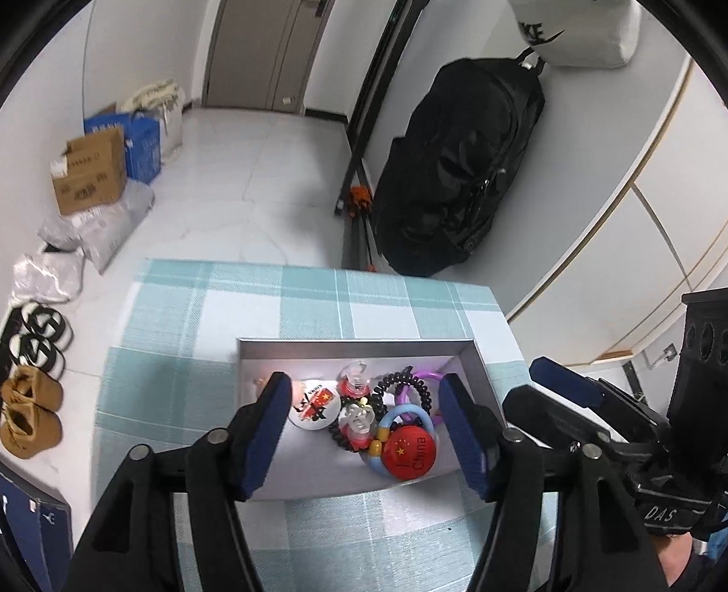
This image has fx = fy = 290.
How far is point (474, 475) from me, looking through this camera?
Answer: 6.7 centimeters
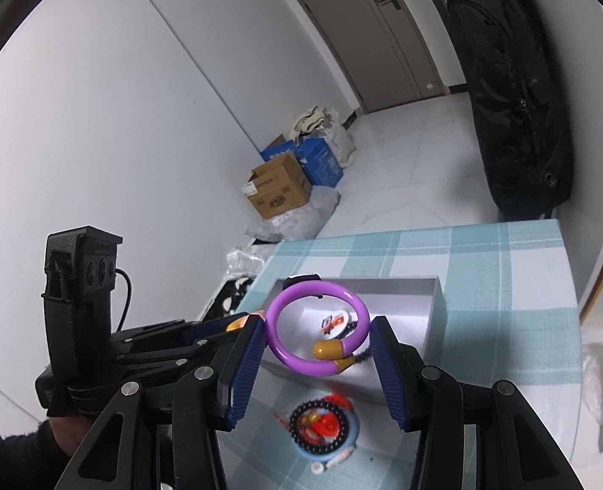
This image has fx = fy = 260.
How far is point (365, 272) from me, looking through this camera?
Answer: 32.1 centimeters
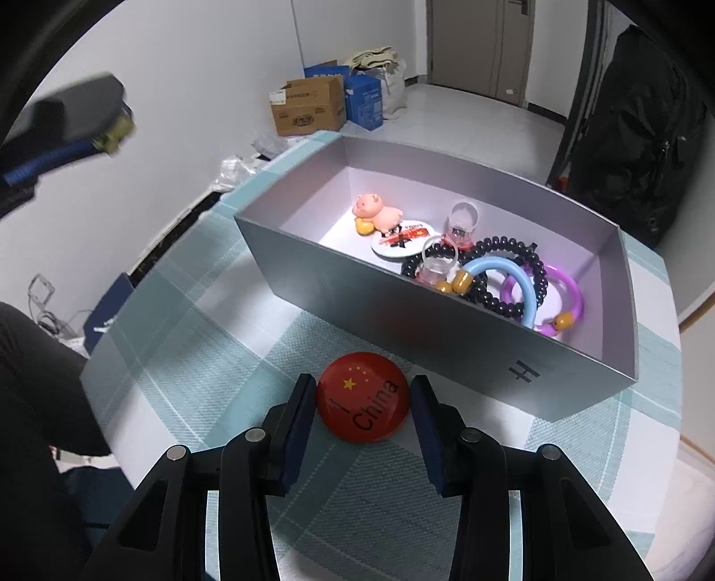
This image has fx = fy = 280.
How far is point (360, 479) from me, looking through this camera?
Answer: 10.7 centimeters
